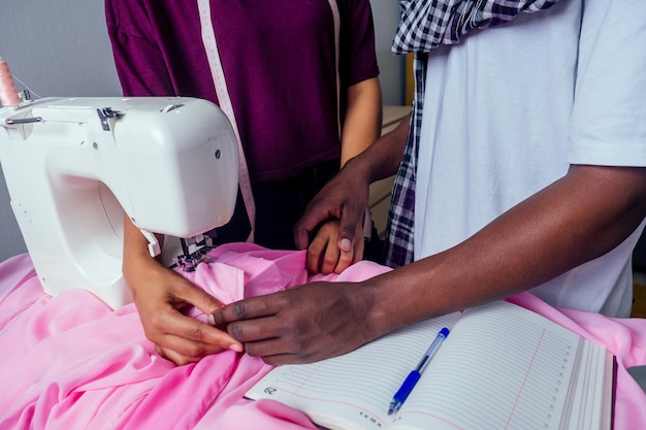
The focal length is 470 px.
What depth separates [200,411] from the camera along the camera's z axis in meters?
0.52

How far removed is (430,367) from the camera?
53cm

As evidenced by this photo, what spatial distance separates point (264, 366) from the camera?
0.60m

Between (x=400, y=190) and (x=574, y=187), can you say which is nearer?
(x=574, y=187)

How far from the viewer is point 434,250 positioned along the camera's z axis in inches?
33.7

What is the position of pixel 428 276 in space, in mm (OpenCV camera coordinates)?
(130, 76, 574)

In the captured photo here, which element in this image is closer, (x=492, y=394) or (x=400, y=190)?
(x=492, y=394)

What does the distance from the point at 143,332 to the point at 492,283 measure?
49cm

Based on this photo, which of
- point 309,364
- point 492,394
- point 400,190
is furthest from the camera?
point 400,190

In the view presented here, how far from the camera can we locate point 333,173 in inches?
44.4

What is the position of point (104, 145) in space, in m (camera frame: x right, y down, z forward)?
(-0.29, -0.09, 0.63)

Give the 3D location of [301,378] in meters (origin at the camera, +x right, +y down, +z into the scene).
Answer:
(-0.02, 0.19, 0.55)

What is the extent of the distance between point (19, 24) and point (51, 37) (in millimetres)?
76

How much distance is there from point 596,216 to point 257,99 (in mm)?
660

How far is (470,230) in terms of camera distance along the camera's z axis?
798 millimetres

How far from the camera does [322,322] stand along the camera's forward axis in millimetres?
561

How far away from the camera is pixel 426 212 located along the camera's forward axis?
0.87 m

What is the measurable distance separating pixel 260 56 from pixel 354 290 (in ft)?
1.80

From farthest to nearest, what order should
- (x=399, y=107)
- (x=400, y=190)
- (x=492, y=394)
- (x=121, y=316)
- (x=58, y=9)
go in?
(x=399, y=107) > (x=58, y=9) > (x=400, y=190) > (x=121, y=316) > (x=492, y=394)

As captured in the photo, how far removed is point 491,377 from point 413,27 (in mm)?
539

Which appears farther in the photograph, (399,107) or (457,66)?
(399,107)

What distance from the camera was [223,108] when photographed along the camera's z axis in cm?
93

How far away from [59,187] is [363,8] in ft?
2.39
